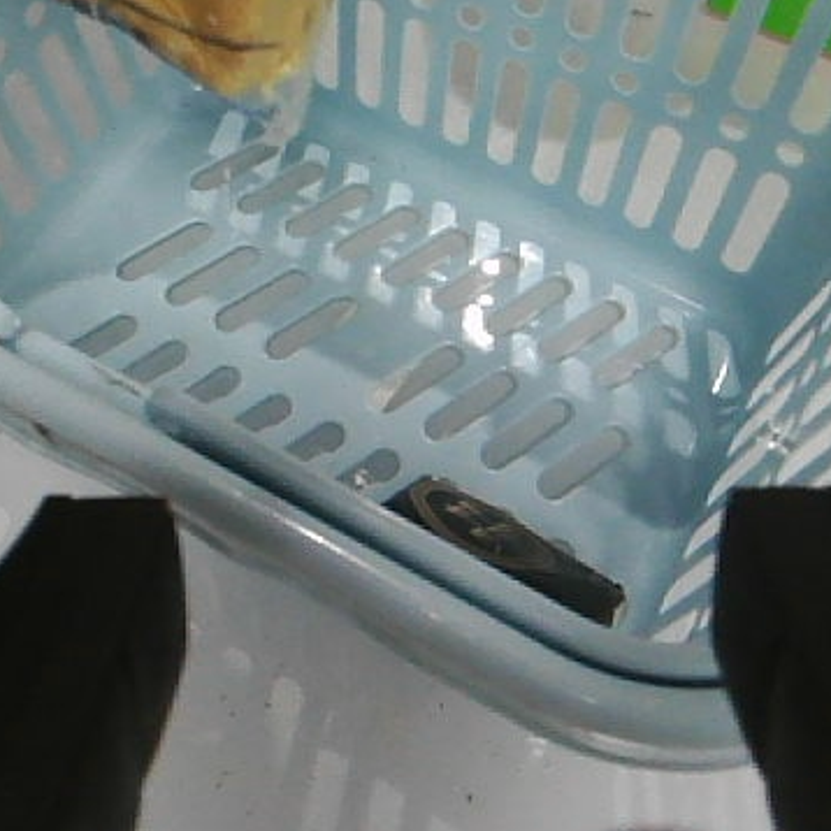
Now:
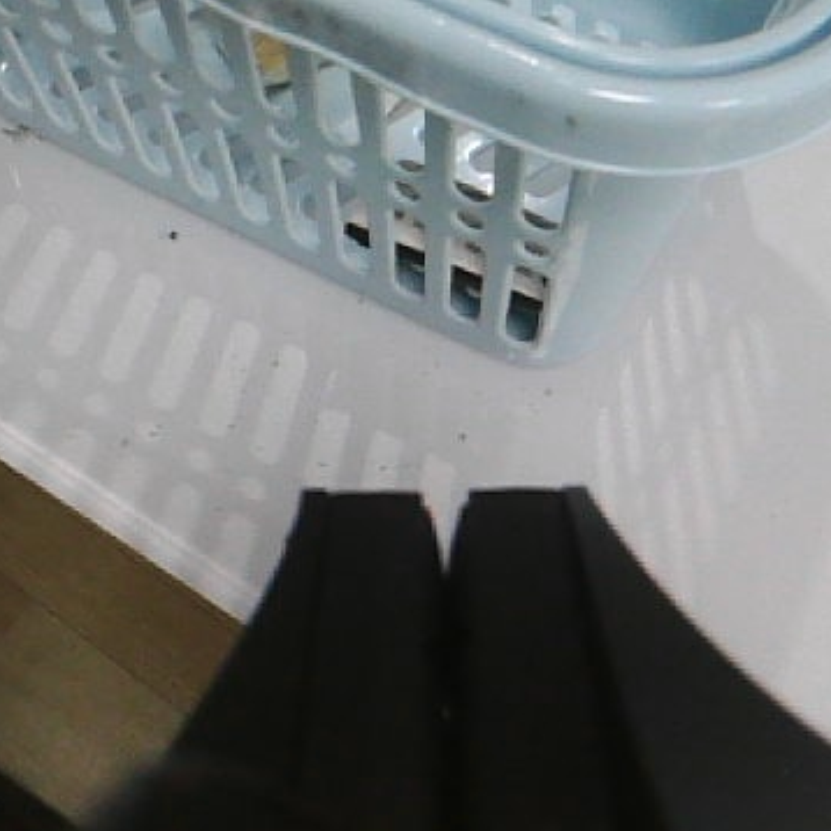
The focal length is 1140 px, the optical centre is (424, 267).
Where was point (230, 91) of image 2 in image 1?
hidden
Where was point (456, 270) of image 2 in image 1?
hidden
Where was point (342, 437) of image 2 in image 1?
[338, 793]
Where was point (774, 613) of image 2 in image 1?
out of view
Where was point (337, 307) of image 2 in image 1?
[335, 630]
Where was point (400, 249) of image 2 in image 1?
hidden
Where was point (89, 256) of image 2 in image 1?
hidden
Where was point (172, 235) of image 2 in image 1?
hidden
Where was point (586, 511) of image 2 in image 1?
on the gripper
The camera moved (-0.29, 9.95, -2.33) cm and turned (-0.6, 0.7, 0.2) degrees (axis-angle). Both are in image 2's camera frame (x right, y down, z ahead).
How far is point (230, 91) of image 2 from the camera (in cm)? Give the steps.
Match in image 1: hidden, so can't triangulate
Estimated depth ≈ 30.9 cm
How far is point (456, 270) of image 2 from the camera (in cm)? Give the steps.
Match in image 1: hidden, so can't triangulate
Estimated depth ≈ 34.7 cm
